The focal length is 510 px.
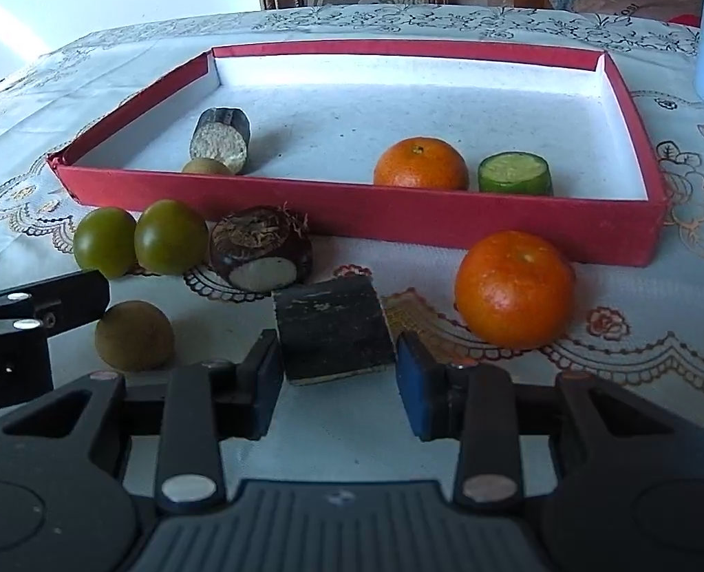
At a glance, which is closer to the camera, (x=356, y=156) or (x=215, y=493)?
(x=215, y=493)

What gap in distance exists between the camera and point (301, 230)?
0.692 feet

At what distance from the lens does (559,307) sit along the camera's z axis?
6.22 inches

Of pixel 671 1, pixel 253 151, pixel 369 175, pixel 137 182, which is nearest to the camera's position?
pixel 137 182

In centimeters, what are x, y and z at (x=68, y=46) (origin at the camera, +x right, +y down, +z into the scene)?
(-47.1, -38.1, 68.5)

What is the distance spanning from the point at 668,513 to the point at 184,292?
0.20m

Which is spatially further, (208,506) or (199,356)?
(199,356)

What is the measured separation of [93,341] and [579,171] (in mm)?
250

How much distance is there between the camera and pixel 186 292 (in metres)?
0.22

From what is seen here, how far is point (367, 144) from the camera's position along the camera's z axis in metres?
0.29

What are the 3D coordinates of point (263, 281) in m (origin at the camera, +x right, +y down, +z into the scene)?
(-0.035, -0.002, 0.204)

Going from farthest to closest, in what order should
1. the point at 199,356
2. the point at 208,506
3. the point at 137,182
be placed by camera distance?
the point at 137,182 → the point at 199,356 → the point at 208,506

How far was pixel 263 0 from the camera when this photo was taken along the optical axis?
0.85m

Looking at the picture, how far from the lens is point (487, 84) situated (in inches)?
13.13

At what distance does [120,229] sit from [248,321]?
0.08 meters

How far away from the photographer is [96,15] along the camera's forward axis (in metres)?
0.80

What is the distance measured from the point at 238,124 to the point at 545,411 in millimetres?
240

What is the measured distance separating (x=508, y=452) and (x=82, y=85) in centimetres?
57.7

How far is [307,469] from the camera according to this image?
151 millimetres

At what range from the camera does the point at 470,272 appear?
0.563 ft

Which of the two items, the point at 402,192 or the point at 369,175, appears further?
the point at 369,175

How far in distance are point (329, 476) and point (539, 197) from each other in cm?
12.5

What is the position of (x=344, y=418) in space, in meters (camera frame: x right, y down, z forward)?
(-0.002, 0.043, 0.164)
